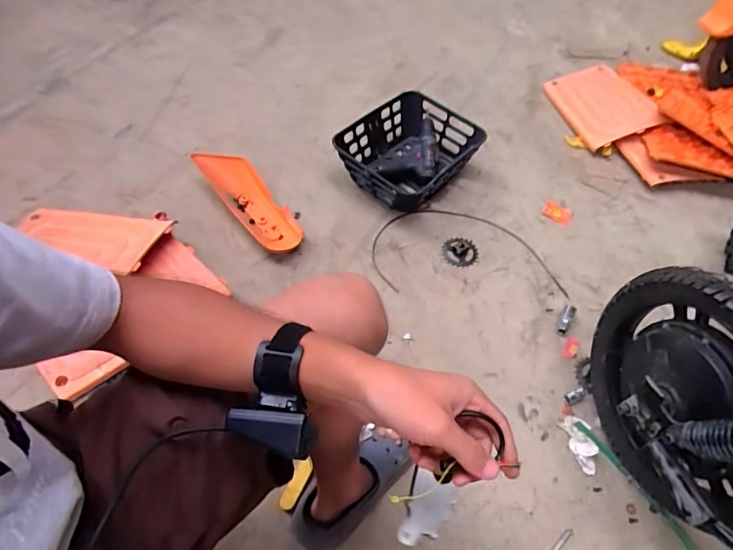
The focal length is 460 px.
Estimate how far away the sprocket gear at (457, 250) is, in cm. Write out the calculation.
Opposite edges: (441, 252), (478, 252)
Real size: about 8.7 cm
Apparent size = 478 - 441 = 37 px
Distance from the camera = focal length * real size / apparent size = 460 * 8.7 / 37 = 108.2 cm
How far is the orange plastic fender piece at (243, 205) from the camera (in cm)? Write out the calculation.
Opposite edges: (205, 153), (289, 252)
Real size: about 30.3 cm
Apparent size = sqrt((289 - 205)^2 + (252 - 153)^2) = 130 px
Distance from the camera = focal length * real size / apparent size = 460 * 30.3 / 130 = 107.2 cm
